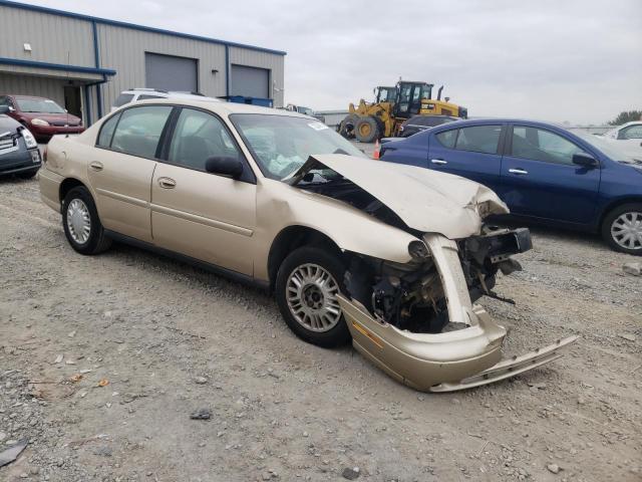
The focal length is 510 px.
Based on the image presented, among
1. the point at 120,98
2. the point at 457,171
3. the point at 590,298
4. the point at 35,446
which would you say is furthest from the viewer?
the point at 120,98

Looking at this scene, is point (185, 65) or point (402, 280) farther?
point (185, 65)

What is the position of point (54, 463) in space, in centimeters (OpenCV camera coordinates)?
(-118, 98, 225)

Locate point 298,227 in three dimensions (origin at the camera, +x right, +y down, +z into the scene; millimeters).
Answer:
(-150, -90, 3373)

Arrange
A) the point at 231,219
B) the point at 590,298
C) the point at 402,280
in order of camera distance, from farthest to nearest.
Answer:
the point at 590,298
the point at 231,219
the point at 402,280

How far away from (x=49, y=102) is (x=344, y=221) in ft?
54.7

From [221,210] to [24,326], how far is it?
1.55 m

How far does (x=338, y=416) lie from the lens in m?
2.69

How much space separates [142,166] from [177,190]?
531 mm

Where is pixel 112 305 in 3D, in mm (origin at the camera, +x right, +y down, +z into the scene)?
(-1583, 492, 3865)

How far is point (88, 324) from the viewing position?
3543 mm

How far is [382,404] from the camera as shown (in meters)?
2.80

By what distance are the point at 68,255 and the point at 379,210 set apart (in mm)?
3285

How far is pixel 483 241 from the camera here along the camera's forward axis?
11.2 ft

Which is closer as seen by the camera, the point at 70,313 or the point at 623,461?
the point at 623,461

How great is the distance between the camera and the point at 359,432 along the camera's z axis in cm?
256

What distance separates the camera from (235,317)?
3.79 m

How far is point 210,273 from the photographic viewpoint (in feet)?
15.1

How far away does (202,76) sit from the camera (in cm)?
2989

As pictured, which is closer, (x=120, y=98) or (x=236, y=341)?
(x=236, y=341)

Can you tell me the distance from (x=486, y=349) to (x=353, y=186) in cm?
148

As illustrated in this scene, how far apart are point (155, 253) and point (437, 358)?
2.96 metres

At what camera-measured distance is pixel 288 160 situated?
394cm
